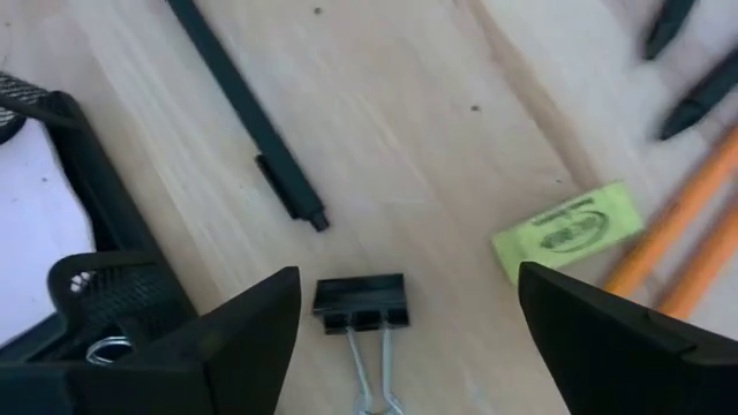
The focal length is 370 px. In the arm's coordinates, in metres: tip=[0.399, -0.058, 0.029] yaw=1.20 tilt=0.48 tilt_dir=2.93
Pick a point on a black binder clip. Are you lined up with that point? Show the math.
Black binder clip: pixel (360, 304)
Going straight down, the gripper lands at: (406, 272)
Error right in the image ~ -0.016 m
Error up in the image ~ -0.011 m
Image right, in the arm's axes = (cos(yaw), sin(yaw)) = (cos(1.20), sin(1.20)) = (0.362, 0.932)
Image up, in the arm's axes = (-sin(yaw), cos(yaw)) = (-0.932, 0.362)
Move = error right * image right + error up * image up = -0.016 * (0.362, 0.932) + (-0.011) * (-0.932, 0.362) = (0.004, -0.019) m
New position = tip + move = (0.399, -0.058) + (0.004, -0.019) = (0.403, -0.077) m
Distance to move = sqrt(0.004**2 + (-0.019)**2) = 0.019 m
Lined up (within 0.02 m)? 0.019 < 0.02, so yes
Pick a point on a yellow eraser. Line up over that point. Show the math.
Yellow eraser: pixel (593, 220)
Going straight down, the gripper lands at: (406, 272)
Error right in the image ~ 0.065 m
Error up in the image ~ 0.018 m
Image right, in the arm's axes = (cos(yaw), sin(yaw)) = (cos(1.20), sin(1.20)) = (0.362, 0.932)
Image up, in the arm's axes = (-sin(yaw), cos(yaw)) = (-0.932, 0.362)
Move = error right * image right + error up * image up = 0.065 * (0.362, 0.932) + 0.018 * (-0.932, 0.362) = (0.007, 0.067) m
New position = tip + move = (0.399, -0.058) + (0.007, 0.067) = (0.406, 0.009) m
Distance to move = sqrt(0.007**2 + 0.067**2) = 0.067 m
Already lined up (within 0.02 m)? 0.067 >= 0.02, so no
